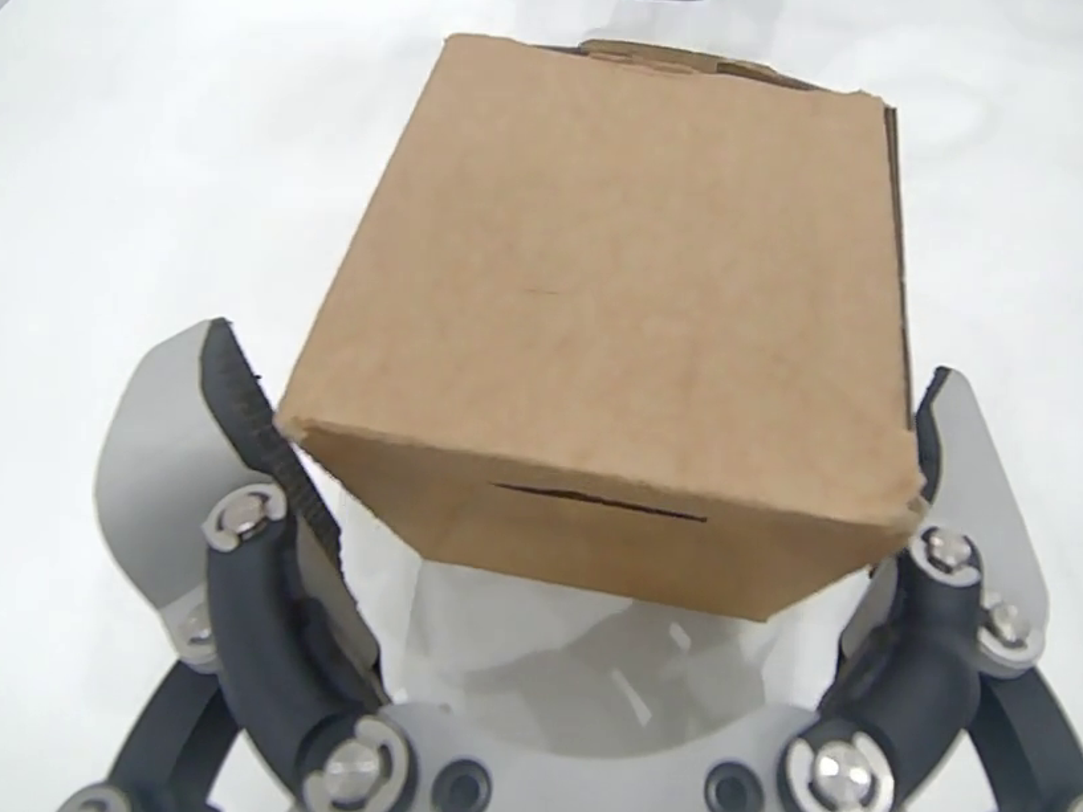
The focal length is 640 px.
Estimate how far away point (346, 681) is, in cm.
7.2
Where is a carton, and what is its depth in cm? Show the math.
Position in the image: (610, 337)
Edges: (341, 265), (908, 371)
Size in pixels = sqrt((908 - 341)**2 + (371 - 265)**2) = 577 px
Actual size ~ 8.0 cm
Depth = focal length * actual size / size in pixels = 640 * 8.0 / 577 = 8.9 cm
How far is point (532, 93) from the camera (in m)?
0.111
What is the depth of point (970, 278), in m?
0.193
